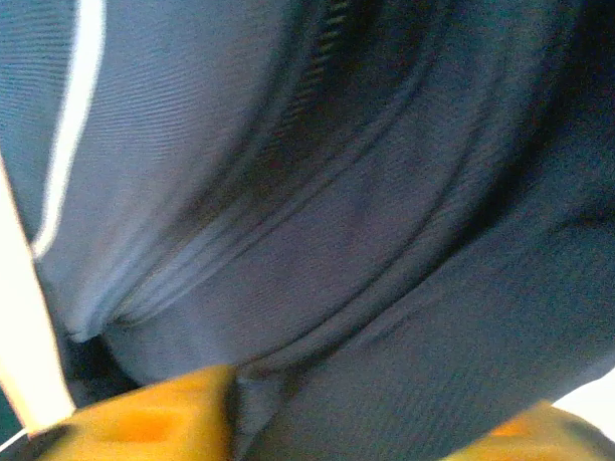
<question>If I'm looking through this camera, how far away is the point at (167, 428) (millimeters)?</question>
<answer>68 mm</answer>
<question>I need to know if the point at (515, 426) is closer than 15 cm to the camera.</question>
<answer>yes</answer>
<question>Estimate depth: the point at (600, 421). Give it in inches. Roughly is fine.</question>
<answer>5 in</answer>
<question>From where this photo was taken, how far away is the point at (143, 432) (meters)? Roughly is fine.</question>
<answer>0.07 m</answer>
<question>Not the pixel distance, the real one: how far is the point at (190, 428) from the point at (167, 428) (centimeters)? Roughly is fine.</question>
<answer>1 cm</answer>
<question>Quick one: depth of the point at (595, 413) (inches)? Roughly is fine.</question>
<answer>5 in</answer>
